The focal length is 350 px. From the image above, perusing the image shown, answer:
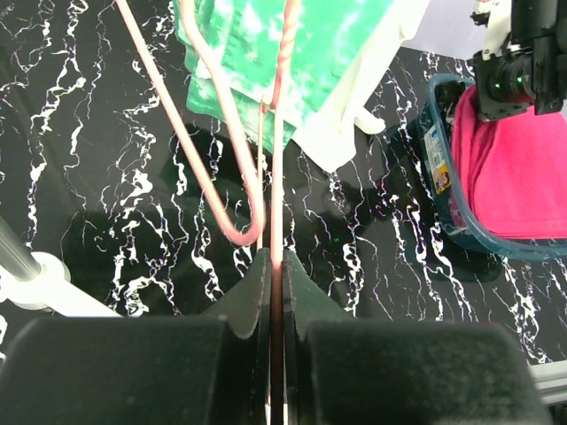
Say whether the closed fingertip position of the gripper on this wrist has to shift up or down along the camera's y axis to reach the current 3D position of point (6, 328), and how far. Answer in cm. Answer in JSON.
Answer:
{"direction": "down", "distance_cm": 9.8}

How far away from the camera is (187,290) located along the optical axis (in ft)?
1.407

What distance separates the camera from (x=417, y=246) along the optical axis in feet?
1.857

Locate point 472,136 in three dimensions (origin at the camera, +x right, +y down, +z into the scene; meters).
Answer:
(0.307, -0.129, 0.560)

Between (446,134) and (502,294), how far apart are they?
0.287 metres

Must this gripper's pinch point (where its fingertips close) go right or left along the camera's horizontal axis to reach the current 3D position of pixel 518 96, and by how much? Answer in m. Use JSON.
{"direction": "right", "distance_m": 0.289}

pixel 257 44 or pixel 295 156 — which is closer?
pixel 257 44

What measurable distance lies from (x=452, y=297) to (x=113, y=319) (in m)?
0.594

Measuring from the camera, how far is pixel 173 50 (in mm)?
594

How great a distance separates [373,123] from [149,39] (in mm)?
419

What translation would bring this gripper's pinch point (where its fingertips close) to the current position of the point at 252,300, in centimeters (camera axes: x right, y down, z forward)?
(-0.6, 0.3, -6.0)

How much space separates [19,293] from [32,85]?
31.1cm

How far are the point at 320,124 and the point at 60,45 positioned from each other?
16.92 inches

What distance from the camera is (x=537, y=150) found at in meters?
0.579

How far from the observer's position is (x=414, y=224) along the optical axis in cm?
58.5

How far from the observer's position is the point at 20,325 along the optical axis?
0.362 m

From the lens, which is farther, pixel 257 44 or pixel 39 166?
pixel 39 166

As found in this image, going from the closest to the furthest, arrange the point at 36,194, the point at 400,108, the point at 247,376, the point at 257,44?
the point at 247,376
the point at 257,44
the point at 36,194
the point at 400,108

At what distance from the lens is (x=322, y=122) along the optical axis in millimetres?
610

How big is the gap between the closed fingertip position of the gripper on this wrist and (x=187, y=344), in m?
0.117

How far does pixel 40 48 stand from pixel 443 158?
0.655m

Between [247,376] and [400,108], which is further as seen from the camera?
[400,108]

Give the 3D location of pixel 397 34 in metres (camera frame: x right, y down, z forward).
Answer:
(0.150, -0.242, 0.458)

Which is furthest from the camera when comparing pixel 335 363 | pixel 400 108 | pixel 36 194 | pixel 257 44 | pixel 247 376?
pixel 400 108

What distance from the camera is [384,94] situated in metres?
0.714

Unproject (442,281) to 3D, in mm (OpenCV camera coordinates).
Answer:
(253, 105, 551)

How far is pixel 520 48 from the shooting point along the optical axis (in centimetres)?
41.4
